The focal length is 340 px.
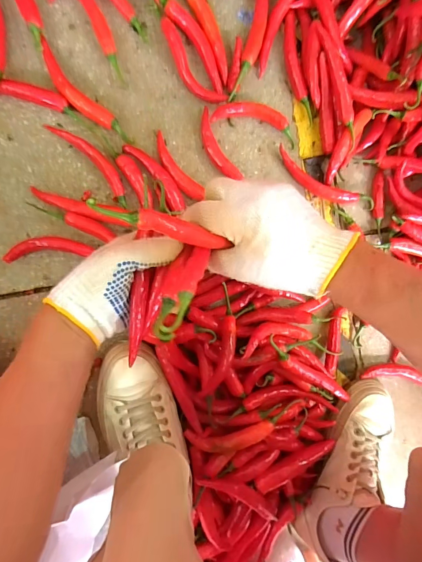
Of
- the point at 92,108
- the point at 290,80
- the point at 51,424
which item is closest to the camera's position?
the point at 51,424

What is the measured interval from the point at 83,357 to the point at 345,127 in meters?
0.474

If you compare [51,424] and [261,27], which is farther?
[261,27]

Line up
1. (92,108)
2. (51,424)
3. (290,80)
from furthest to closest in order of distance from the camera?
(290,80)
(92,108)
(51,424)

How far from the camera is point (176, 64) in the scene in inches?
18.98

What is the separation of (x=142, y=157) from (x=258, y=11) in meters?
0.271

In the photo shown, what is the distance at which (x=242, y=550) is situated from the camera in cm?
49.9

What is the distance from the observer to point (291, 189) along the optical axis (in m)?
0.315

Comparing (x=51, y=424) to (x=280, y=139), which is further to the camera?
(x=280, y=139)

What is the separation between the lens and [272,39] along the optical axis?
0.501 m

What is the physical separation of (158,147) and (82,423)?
16.01 inches

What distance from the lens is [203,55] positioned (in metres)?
0.488

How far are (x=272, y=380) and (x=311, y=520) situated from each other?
21.3 centimetres

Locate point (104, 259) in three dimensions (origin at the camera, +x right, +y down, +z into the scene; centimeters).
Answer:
(-9.7, -2.0, 31.4)

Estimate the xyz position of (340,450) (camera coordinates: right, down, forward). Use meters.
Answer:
(0.191, 0.250, 0.510)

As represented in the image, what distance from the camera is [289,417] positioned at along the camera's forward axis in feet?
1.613

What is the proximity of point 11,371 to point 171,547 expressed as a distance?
0.183m

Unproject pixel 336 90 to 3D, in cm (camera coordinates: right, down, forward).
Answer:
(17.9, -27.2, 49.0)

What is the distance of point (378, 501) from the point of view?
472 mm

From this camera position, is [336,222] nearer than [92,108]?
No

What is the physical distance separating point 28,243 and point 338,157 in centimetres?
45.6

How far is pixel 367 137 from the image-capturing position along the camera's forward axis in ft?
1.731

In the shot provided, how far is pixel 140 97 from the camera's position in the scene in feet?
1.605
